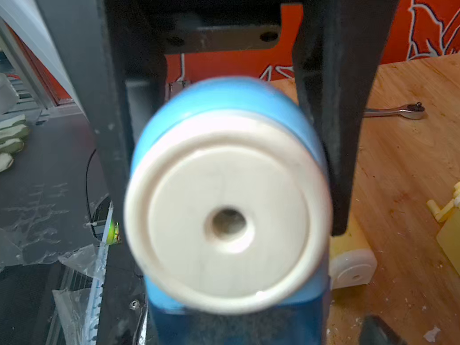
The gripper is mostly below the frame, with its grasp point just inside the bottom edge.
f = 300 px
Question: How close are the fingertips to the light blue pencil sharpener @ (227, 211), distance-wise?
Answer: Around 1.9 in to the light blue pencil sharpener @ (227, 211).

